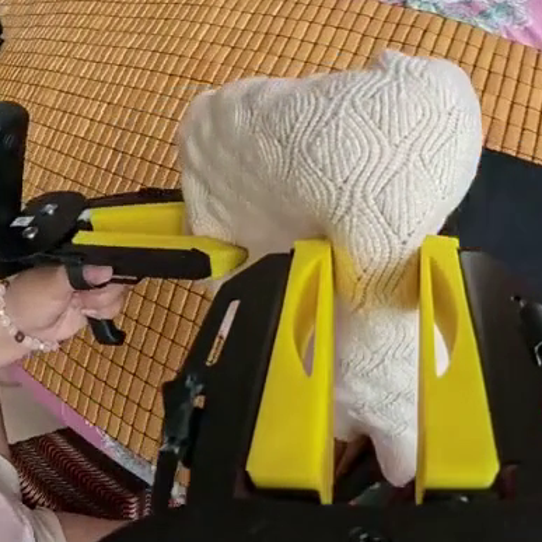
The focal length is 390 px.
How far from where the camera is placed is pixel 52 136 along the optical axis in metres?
0.71

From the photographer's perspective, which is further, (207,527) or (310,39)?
(310,39)

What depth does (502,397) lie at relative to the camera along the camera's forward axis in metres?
0.06

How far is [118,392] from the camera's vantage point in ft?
1.93

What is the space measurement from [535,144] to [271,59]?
0.43m

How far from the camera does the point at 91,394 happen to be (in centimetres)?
60.3

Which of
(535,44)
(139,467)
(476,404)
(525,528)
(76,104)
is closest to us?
(525,528)

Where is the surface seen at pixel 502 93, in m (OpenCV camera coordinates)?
(0.319, -0.255, 0.455)

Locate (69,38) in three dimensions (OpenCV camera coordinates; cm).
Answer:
(-48.2, -49.3, 75.0)

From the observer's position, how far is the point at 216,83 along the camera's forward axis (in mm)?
600

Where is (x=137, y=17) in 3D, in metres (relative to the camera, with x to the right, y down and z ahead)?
(-0.297, -0.494, 0.691)

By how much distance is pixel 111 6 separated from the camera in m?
0.73

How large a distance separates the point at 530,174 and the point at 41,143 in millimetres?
851

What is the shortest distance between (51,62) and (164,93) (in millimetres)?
375

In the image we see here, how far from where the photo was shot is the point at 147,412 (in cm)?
57.1

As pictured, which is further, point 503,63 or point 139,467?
point 139,467

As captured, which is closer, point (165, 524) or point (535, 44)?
point (165, 524)

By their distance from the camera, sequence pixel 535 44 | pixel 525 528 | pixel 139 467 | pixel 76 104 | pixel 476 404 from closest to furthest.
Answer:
pixel 525 528 → pixel 476 404 → pixel 535 44 → pixel 139 467 → pixel 76 104

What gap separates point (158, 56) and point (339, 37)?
0.33 m

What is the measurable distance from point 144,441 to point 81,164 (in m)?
0.47

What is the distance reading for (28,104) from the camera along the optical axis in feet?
2.46

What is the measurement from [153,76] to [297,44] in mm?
265

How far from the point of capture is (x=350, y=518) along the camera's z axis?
0.05 metres
